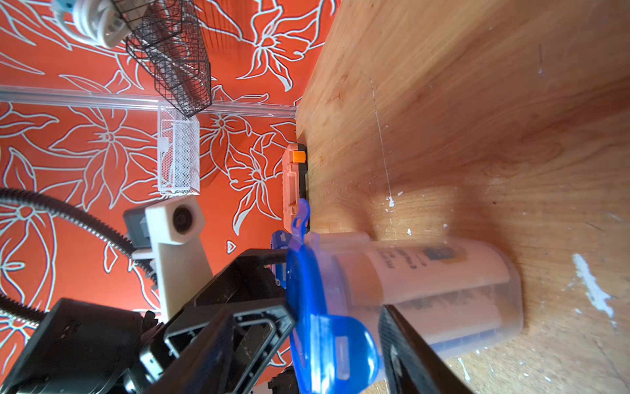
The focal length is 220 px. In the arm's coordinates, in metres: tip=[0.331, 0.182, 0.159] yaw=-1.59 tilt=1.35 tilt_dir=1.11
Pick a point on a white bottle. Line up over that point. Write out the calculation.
White bottle: pixel (426, 273)
Going straight down, the gripper lands at: (555, 284)
Error right in the picture ≈ -0.022 m
Error up in the picture ≈ 0.005 m
Picture right, in the arm's axes = (cos(yaw), sin(yaw)) = (cos(-1.59), sin(-1.59)) = (-0.019, -1.000)
Picture up, in the arm's axes = (-sin(yaw), cos(yaw)) = (1.000, -0.019)
Move = error right · picture right + error up · picture up = -0.022 · (-0.019, -1.000) + 0.005 · (1.000, -0.019) = (0.005, 0.022) m
New position = tip + move = (0.331, 0.182) + (0.005, 0.022) = (0.336, 0.204) m
Distance to move = √(0.005² + 0.022²) = 0.023 m
Lined up already (within 0.02 m)? 0.023 ≥ 0.02, so no
